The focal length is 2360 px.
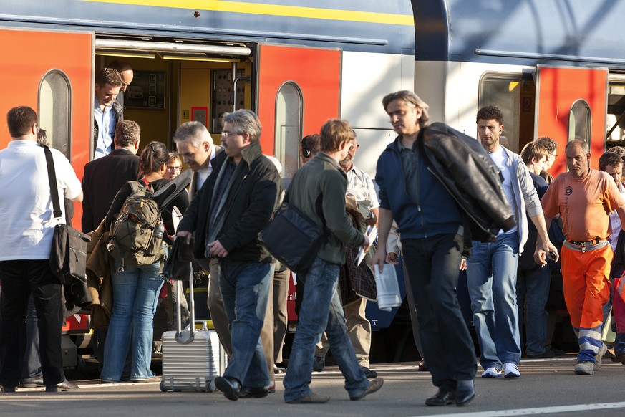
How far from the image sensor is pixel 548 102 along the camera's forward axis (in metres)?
20.7

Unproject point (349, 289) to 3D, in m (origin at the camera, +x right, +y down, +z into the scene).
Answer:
(0.25, 0.56, 16.31)

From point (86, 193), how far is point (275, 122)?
2058 mm

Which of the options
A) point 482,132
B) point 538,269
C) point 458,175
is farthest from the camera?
point 538,269

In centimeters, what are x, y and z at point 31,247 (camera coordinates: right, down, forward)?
(-174, 24, 1459)

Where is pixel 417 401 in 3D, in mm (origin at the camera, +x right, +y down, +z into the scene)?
(621, 1138, 13891)

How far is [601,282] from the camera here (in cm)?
1684

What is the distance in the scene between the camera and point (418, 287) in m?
13.5

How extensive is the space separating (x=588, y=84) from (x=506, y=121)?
0.91m

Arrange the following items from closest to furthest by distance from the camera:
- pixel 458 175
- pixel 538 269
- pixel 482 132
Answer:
pixel 458 175
pixel 482 132
pixel 538 269

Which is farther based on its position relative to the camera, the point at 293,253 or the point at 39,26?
the point at 39,26

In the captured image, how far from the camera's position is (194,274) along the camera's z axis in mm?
15500

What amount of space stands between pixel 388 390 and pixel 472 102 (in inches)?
216

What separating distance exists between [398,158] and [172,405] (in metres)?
1.93

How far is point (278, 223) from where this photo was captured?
43.8 feet

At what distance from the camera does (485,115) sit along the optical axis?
16.0 meters

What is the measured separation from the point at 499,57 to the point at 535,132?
0.76 meters

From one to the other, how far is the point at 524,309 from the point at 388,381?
4.24 metres

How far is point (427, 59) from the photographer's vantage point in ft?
65.4

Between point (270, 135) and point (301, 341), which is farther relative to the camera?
point (270, 135)

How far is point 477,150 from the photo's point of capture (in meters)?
13.7

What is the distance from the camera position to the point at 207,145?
14.4m

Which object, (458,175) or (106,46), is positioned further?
(106,46)
